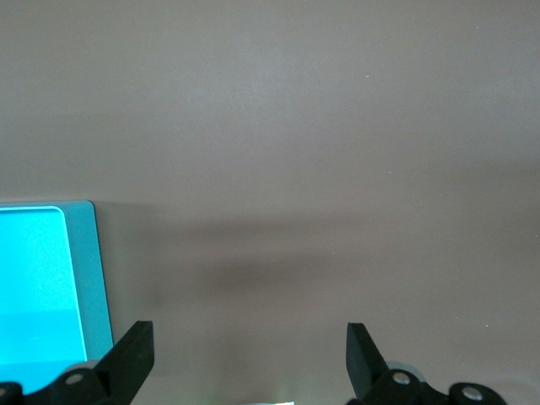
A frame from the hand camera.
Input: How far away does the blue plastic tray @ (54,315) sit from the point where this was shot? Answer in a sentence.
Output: It's roughly 594 mm from the lens.
